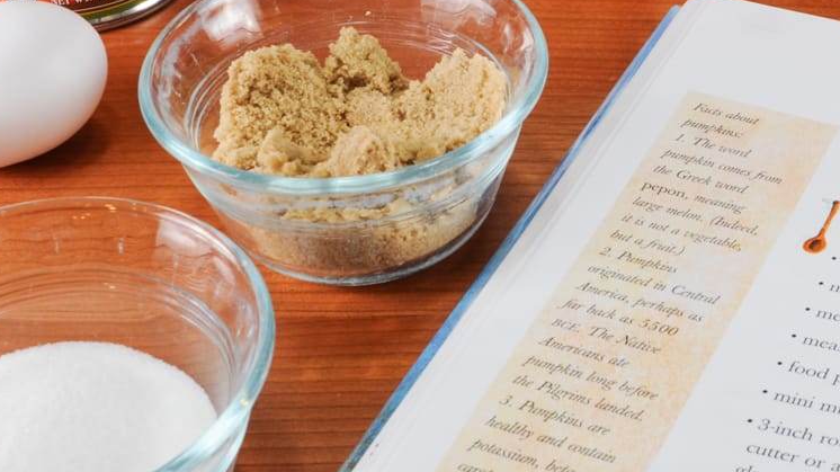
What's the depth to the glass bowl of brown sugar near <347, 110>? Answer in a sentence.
In camera coordinates, the glass bowl of brown sugar near <347, 110> has a depth of 64.6 cm.
